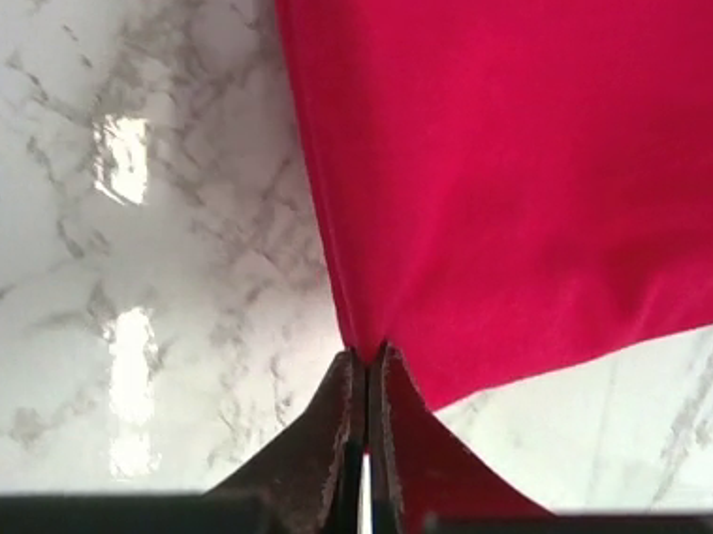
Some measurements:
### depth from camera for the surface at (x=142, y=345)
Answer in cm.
16.9 cm

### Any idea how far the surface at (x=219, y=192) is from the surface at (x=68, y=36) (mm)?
45 mm

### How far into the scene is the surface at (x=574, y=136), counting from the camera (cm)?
20.5 cm

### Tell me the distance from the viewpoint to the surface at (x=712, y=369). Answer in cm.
32.7 cm

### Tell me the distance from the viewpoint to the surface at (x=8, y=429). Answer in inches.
6.2 in

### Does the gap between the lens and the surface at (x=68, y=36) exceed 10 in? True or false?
false

